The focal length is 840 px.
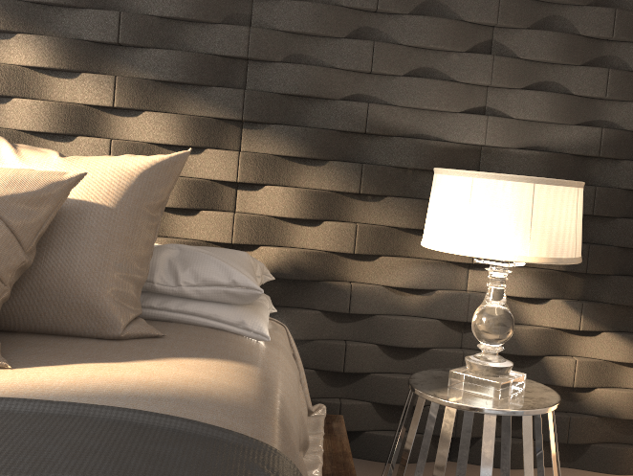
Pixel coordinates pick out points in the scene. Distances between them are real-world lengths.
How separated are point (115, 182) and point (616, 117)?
168cm

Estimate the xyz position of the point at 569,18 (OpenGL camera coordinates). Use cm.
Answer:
(85, 74, -276)

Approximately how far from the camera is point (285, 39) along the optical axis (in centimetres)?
272

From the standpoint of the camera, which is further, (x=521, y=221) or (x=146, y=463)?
(x=521, y=221)

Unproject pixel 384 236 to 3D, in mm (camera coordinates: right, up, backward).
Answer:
(229, 7, -2792)

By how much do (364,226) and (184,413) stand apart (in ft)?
4.26

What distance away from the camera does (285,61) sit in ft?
8.96

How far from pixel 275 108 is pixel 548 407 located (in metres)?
1.26

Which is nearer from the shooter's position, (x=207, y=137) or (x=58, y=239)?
(x=58, y=239)

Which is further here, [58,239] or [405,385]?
[405,385]

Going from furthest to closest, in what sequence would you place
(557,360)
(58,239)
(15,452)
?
(557,360), (58,239), (15,452)

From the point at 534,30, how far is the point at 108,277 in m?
1.60

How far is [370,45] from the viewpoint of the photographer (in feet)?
8.90

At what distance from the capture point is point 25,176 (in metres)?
1.93

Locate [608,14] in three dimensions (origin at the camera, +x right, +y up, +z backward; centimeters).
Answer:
(98, 75, -273)

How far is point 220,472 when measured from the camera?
4.28ft

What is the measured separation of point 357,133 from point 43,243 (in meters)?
1.13

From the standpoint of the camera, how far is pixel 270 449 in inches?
57.7

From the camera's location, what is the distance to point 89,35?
2693 mm

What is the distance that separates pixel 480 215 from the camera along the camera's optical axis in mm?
2211

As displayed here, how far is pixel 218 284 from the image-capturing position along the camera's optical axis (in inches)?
91.3

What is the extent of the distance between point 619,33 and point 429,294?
3.56ft

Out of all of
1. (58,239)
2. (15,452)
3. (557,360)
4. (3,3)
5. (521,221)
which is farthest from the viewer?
(557,360)
